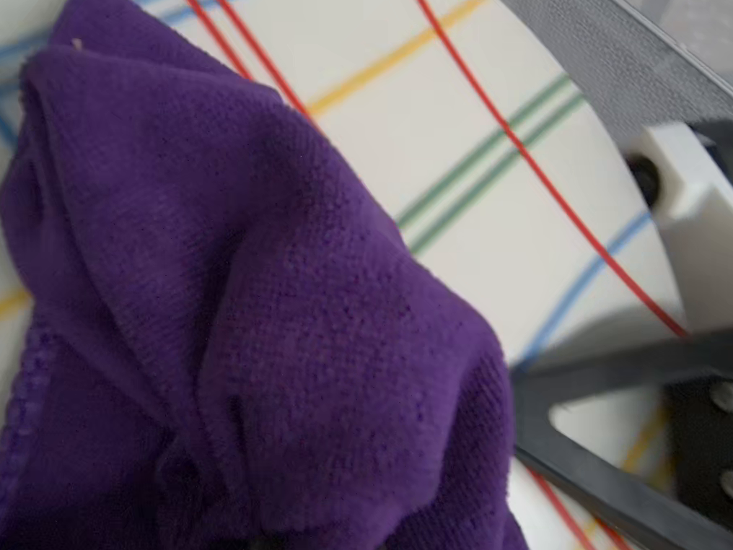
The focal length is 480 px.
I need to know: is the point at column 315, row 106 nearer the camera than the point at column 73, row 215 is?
no
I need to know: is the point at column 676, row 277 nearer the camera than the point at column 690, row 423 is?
no
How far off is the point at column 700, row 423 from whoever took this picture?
The estimated depth of the point at column 700, row 423 from the camera is 14.9 cm.
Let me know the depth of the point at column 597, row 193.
Looking through the camera, the point at column 597, row 193 is about 16.8 cm away.
